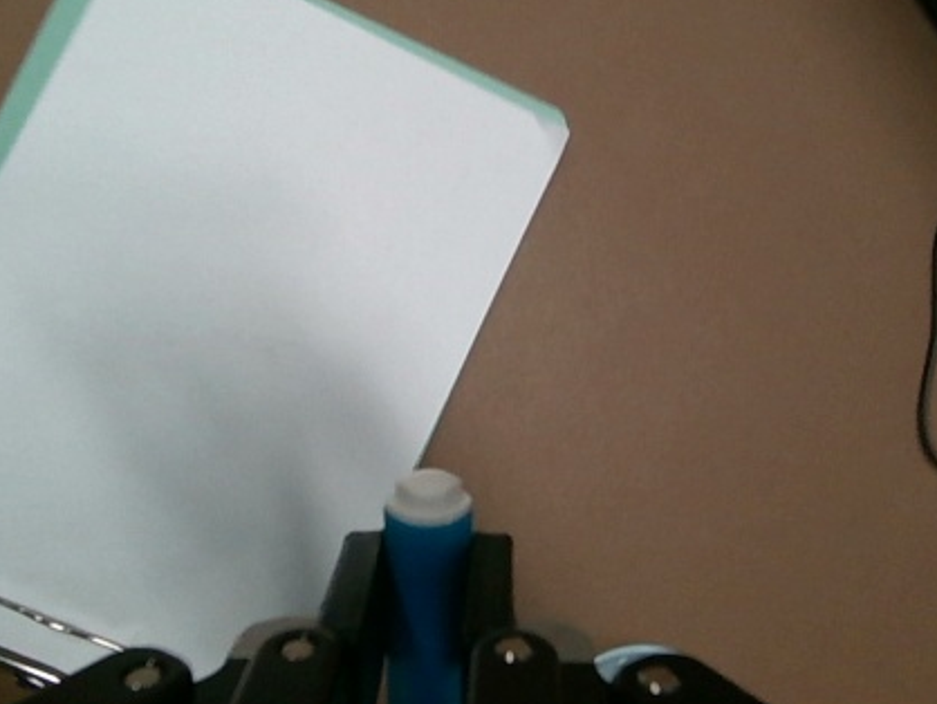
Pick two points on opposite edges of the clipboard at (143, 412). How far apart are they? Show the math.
Physical size ≈ 29.8 cm
Edges: (20, 660), (345, 10)
Size in the image = √((345 − 20)² + (660 − 10)²) = 727 px
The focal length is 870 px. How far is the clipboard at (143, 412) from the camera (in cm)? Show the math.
Distance = focal length × physical size / size in the image = 870 × 29.8 / 727 = 35.7 cm
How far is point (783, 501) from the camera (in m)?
0.388
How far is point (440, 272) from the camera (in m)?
0.374
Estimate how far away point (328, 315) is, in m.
0.368
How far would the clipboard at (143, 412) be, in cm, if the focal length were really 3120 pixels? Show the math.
Distance = focal length × physical size / size in the image = 3120 × 29.8 / 727 = 127.9 cm
